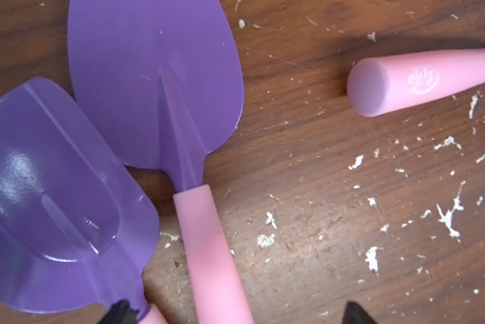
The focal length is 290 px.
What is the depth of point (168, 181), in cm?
14.1
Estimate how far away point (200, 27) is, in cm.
12.8
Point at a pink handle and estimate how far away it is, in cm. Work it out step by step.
Position in the image: (226, 322)
Endpoints: (193, 294), (240, 281)
Size in the image = sqrt((240 - 193)^2 + (294 - 281)^2) = 49 px
Actual size ≈ 2.1 cm
Depth = focal length * actual size / size in the image = 290 * 2.1 / 49 = 12.4 cm
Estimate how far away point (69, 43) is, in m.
0.115
